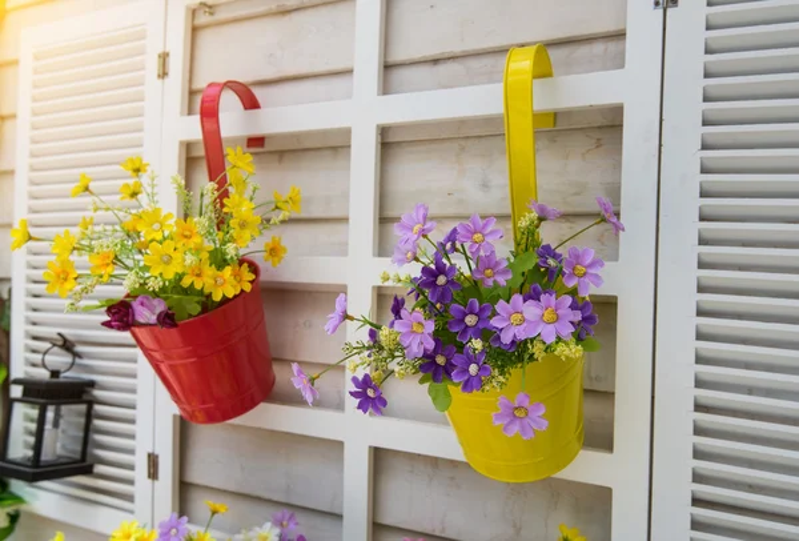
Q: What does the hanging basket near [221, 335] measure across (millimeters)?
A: 108 mm
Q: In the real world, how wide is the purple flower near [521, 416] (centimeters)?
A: 3.4 cm
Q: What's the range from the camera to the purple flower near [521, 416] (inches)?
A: 24.0 in
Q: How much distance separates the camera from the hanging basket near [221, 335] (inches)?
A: 29.9 in
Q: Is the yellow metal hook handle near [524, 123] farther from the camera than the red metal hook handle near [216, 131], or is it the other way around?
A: the red metal hook handle
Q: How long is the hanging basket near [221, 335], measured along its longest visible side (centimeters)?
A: 27.5 cm
